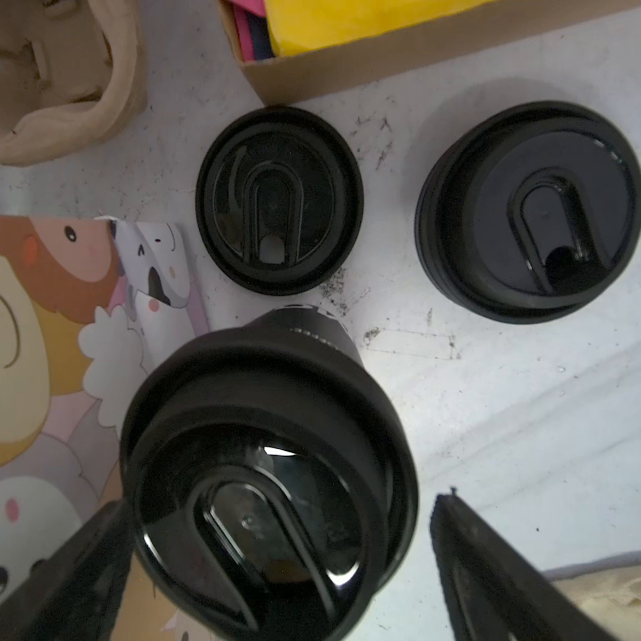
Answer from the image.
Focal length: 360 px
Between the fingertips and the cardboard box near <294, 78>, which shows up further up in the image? the cardboard box near <294, 78>
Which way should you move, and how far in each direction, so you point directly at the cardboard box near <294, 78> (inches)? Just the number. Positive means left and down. (-0.3, -4.0)
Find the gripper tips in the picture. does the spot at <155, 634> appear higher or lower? lower
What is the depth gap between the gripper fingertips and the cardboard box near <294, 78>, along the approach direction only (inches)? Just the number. 4.5
